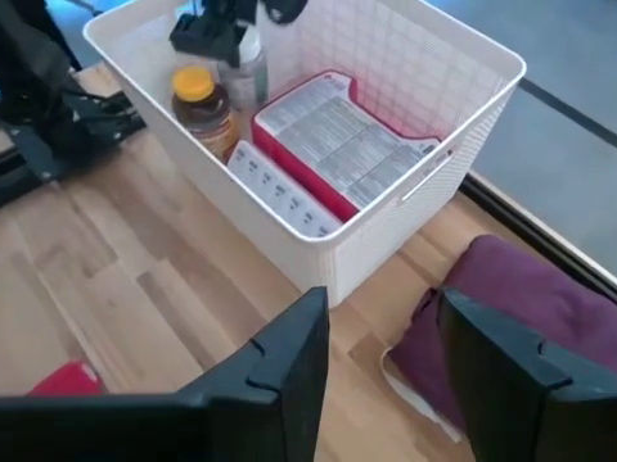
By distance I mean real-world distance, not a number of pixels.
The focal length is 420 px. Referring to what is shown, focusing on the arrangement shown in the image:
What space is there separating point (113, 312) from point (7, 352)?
0.394 feet

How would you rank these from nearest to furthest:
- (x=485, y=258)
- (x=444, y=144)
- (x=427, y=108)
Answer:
(x=444, y=144) → (x=485, y=258) → (x=427, y=108)

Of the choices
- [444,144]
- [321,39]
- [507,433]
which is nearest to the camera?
[507,433]

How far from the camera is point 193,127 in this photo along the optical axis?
51.5cm

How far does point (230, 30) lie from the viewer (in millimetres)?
422

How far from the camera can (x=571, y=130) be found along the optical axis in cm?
171.8

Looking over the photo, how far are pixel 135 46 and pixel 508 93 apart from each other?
41.8 cm

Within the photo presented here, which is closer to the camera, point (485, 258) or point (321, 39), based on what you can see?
point (485, 258)

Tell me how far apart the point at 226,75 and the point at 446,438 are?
0.496 metres

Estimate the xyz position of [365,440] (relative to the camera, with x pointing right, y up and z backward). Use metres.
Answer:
(0.061, -0.222, -0.434)

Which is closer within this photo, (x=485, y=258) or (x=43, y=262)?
(x=485, y=258)

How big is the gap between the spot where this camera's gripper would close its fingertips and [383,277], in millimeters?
426

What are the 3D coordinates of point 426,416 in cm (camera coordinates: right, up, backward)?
(12.8, -20.2, -44.0)

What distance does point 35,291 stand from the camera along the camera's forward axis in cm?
55.1

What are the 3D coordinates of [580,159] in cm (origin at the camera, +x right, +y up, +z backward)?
(114.2, 30.1, -163.7)

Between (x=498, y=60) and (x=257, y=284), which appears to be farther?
(x=257, y=284)

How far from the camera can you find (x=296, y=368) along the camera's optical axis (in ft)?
0.222

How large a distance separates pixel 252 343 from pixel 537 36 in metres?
2.530

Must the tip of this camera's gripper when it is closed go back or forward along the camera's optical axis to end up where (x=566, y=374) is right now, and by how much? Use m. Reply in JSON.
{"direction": "back", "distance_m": 0.049}

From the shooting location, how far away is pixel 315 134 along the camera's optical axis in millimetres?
536

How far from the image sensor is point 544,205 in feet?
5.055

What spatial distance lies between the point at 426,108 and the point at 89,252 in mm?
479

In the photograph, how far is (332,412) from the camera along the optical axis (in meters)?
0.452

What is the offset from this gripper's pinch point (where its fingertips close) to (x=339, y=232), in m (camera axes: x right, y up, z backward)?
(0.003, 0.017, -0.207)

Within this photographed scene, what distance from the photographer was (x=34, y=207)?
2.028 feet

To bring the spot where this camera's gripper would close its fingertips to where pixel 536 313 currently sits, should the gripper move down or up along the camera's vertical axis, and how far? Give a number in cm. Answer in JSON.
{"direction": "down", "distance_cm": 7.1}

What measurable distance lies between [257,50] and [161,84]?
0.433 feet
